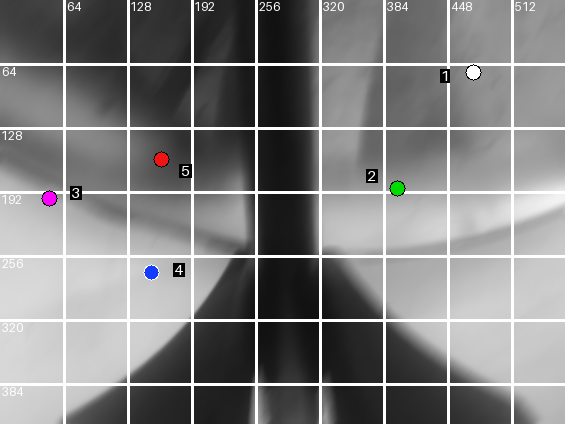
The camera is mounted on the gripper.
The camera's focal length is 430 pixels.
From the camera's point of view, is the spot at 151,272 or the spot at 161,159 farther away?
the spot at 151,272

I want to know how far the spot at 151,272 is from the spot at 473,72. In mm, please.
106 mm

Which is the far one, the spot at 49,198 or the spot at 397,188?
the spot at 397,188

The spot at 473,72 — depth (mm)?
114 mm

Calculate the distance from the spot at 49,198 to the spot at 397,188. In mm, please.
95 mm

